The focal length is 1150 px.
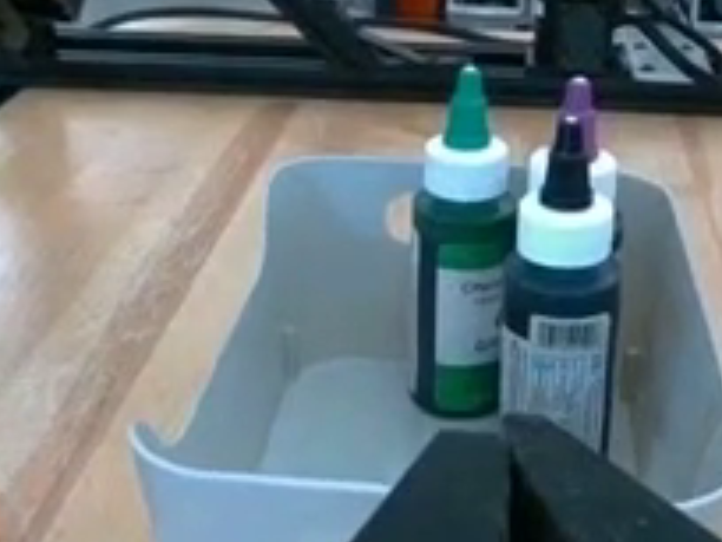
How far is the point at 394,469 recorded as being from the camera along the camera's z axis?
1.242 ft

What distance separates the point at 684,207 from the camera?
57.7 centimetres

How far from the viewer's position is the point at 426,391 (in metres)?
0.399

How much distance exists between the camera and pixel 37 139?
26.40 inches

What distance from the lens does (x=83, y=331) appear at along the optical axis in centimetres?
46.7

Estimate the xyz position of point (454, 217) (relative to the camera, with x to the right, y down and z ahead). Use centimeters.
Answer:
(3.0, -1.7, 36.7)

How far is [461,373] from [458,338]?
0.045 ft

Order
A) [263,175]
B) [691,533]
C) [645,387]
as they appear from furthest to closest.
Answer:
[263,175]
[645,387]
[691,533]

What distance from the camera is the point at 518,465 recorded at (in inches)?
3.64

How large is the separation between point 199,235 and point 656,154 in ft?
0.876

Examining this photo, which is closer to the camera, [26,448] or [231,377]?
[231,377]

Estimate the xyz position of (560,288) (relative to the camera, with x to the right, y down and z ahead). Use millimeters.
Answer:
(57, 5, 325)

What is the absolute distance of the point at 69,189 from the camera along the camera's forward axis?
604 millimetres

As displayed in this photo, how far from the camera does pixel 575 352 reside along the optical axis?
0.331m

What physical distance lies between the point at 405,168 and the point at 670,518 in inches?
13.08

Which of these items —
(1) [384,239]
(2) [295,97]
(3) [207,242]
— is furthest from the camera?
(2) [295,97]

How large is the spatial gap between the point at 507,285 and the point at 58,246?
27.5 centimetres

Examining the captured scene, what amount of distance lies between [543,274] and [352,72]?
1.400ft

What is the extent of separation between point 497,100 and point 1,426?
0.414 m

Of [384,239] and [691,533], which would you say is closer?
[691,533]

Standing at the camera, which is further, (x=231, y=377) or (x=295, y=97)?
(x=295, y=97)

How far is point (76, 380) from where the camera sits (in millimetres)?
433

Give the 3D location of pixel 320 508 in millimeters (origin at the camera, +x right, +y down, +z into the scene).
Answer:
(-8, 49, 236)
